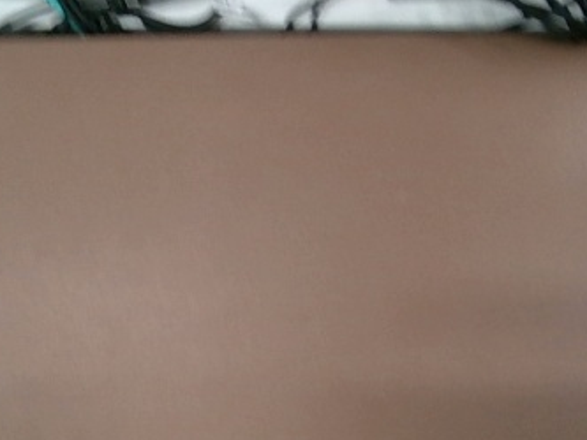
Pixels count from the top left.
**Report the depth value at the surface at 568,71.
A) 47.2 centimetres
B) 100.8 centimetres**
A)

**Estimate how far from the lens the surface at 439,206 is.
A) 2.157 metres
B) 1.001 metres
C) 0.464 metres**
C)

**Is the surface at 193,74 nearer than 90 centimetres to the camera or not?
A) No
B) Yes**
B)

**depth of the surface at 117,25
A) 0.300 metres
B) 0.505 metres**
B)

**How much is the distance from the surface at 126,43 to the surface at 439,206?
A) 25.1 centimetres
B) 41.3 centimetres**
A)

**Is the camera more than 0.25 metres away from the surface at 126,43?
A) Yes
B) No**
A)

